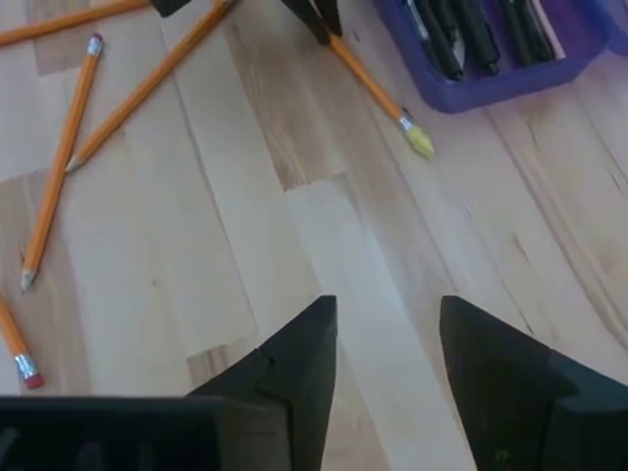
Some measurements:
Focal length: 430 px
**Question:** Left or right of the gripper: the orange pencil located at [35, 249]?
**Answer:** left

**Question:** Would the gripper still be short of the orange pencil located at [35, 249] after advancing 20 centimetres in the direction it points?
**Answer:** no

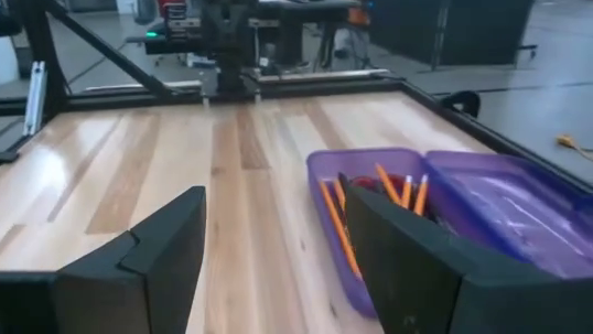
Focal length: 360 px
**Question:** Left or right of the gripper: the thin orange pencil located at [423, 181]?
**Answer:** right

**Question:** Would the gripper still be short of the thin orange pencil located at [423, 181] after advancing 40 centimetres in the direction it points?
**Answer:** no

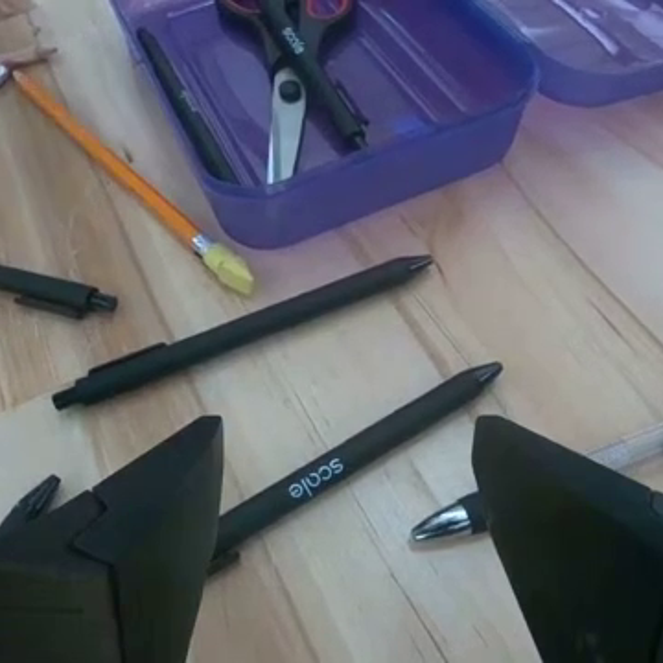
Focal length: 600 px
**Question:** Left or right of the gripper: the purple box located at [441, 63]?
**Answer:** right

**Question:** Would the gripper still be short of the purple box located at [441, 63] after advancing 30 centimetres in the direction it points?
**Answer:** no

